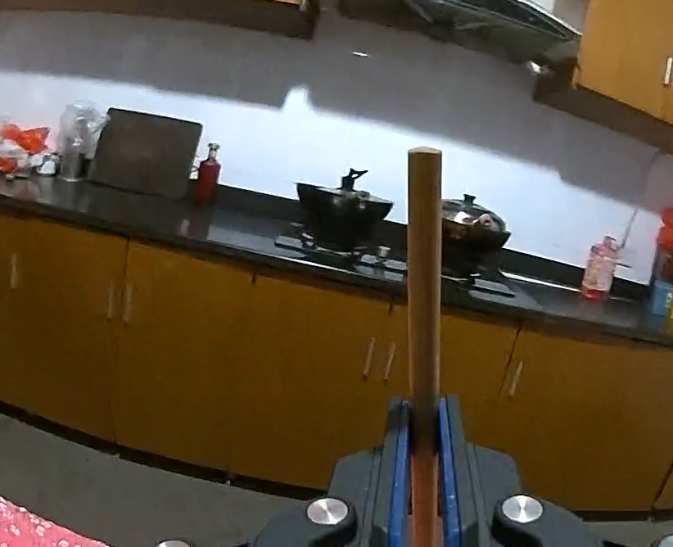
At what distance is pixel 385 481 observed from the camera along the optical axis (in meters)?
0.087

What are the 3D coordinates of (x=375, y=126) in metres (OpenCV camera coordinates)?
(0.134, -0.546, 1.824)

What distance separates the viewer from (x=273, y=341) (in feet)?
4.527

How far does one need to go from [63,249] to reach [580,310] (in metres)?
1.602

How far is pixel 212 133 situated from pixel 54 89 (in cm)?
78.0

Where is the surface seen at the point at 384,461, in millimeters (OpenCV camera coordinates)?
(8, 36, 93)

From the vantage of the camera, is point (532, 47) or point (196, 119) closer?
point (532, 47)

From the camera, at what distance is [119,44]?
1.773 m

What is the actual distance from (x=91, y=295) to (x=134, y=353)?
212mm

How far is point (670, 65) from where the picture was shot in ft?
4.592

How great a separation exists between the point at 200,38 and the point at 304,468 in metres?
1.586

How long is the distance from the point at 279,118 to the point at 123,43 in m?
0.756

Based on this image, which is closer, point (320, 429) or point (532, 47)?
point (320, 429)

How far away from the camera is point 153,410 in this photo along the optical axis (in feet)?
4.694

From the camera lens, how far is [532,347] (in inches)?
54.40

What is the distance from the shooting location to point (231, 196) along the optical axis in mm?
1852

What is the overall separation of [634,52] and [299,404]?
1.595 metres

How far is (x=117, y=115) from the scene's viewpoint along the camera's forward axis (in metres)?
1.772

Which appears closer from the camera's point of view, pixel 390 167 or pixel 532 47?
pixel 532 47

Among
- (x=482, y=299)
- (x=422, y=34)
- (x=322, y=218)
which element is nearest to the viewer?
(x=482, y=299)

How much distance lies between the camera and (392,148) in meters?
1.837

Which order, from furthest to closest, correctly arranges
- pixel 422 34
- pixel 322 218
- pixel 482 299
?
pixel 422 34 > pixel 322 218 > pixel 482 299

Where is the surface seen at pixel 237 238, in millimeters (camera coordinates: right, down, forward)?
(-284, -99, 1432)
